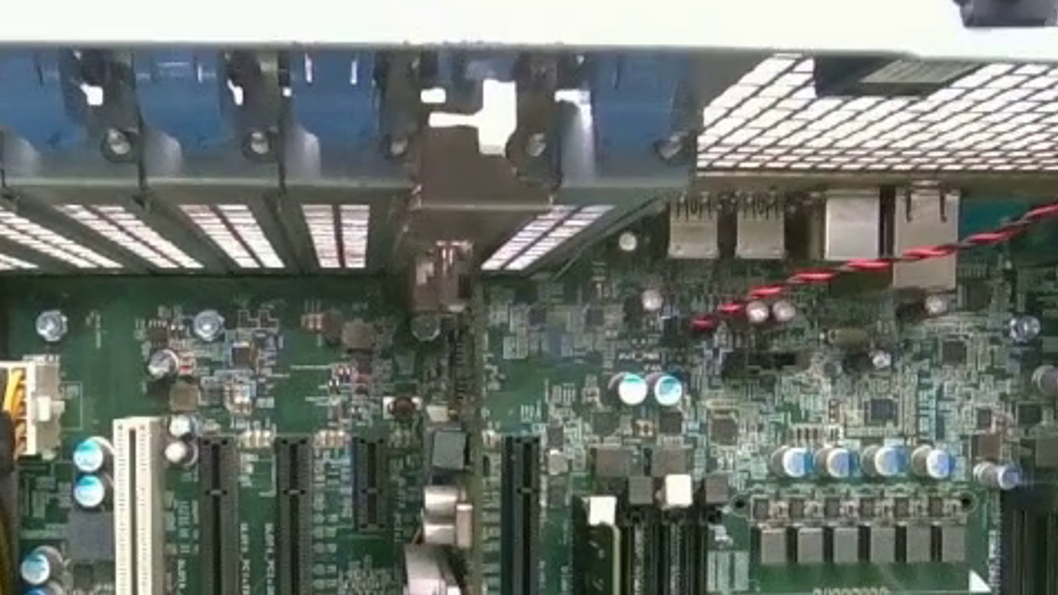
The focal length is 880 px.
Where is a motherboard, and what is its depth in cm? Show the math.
Location: (731, 529)
Edge pixels: (18, 495), (1039, 552)
Apparent size = √((1039 − 18)² + (552 − 495)²) = 1023 px
Actual size ≈ 28.4 cm
Depth = focal length × actual size / apparent size = 880 × 28.4 / 1023 = 24.4 cm
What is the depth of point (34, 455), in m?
0.234
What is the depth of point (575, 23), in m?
0.089
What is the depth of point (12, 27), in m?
0.086
